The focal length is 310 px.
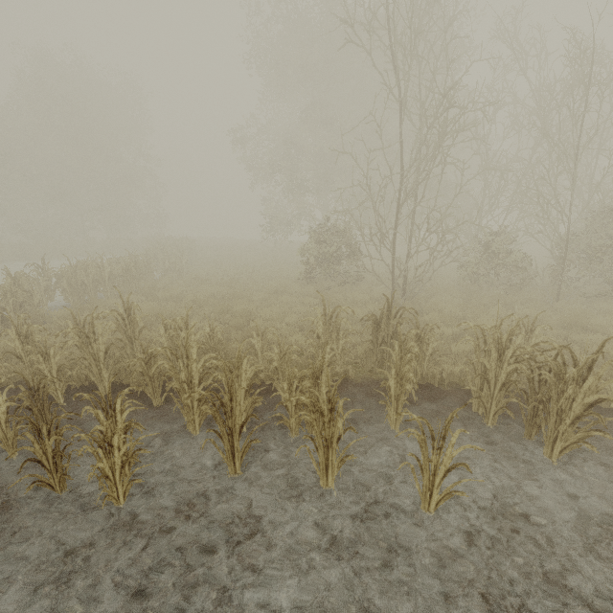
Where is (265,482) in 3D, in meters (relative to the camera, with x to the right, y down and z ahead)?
(-0.58, 2.50, 4.35)

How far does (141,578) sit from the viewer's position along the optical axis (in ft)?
10.6

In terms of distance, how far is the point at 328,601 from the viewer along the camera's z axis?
3.04 metres

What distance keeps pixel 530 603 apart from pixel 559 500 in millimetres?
1567

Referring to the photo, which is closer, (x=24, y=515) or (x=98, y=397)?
(x=24, y=515)

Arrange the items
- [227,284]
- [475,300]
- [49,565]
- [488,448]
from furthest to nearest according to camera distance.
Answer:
[227,284] > [475,300] > [488,448] > [49,565]

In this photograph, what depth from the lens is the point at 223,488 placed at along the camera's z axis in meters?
4.25

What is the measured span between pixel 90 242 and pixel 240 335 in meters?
26.4

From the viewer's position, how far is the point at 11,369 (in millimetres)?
6828

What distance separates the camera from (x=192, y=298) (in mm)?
12508

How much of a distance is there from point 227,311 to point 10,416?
6.40 metres

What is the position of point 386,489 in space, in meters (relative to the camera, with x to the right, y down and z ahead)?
(1.10, 2.52, 4.21)

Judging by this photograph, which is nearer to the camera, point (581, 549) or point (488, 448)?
point (581, 549)

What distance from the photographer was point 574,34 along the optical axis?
8703 millimetres

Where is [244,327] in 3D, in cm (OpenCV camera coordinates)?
(-186, 62, 923)

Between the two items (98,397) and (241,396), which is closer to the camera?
(241,396)

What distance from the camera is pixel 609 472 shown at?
4398 mm

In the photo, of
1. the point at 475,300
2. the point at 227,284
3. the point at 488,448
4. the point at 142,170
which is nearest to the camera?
the point at 488,448

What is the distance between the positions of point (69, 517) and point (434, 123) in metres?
12.4

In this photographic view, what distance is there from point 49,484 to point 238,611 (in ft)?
9.85

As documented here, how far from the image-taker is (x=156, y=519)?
385 centimetres

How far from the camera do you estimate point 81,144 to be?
2512 cm

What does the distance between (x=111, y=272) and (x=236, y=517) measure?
527 inches
